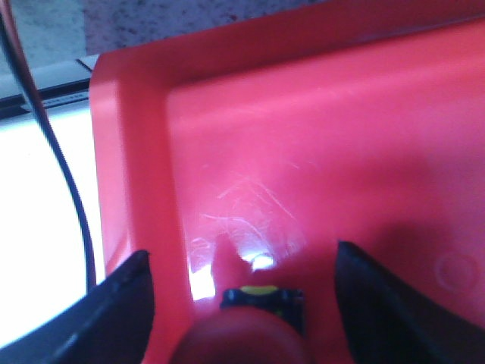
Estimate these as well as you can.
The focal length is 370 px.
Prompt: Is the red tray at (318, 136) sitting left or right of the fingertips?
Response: right

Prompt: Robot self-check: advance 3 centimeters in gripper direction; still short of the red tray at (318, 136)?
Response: yes

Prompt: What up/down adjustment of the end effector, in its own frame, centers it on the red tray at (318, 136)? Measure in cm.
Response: 2.6 centimeters up

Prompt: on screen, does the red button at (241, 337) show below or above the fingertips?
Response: below

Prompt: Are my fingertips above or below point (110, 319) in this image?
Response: above

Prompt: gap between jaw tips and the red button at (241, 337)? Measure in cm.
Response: 3.1 centimeters

